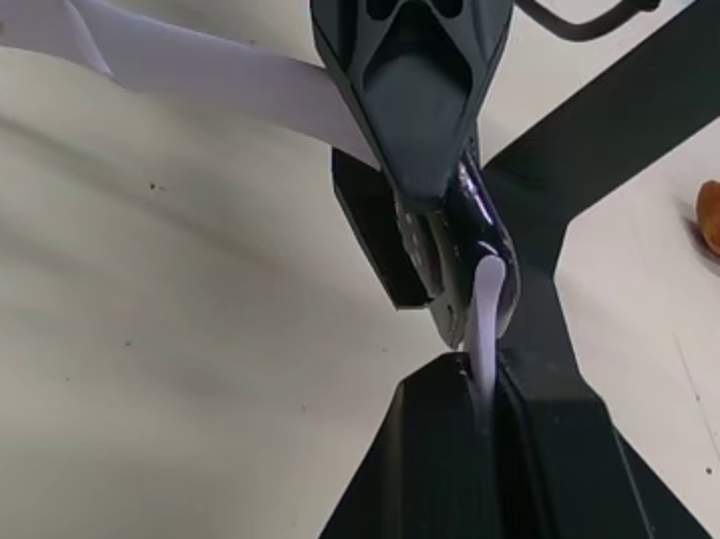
Q1. Give the depth of the point at [177, 65] relative to the camera. Give it in centimetres. A rough figure will do.
A1. 12cm

Q2. Less than 11cm between the lens and the point at [9, 282]?
A2. No

Q3. Between the point at [570, 131] and the point at [9, 282], how far is it? Give it in centimetres. A rough figure will do.
A3. 19cm

Q4. How do the point at [198, 401] and the point at [570, 131] compare, which is closer to the camera?
A4. The point at [198, 401]

Q5. How far off is the point at [680, 525] from whoever took this picture? Give it in centimetres. A rough figure will do.
A5. 7cm

Q6. Estimate depth: the point at [346, 190]. Give it in centimetres. A rough figure will do.
A6. 16cm

Q7. How far does the camera sit from the point at [105, 288]? Give it in centimetres. A rough figure will do.
A7. 19cm

Q8. I'm wondering how far the point at [346, 190] is from the point at [680, 525]. Give it in centimetres. A rough figure will do.
A8. 11cm

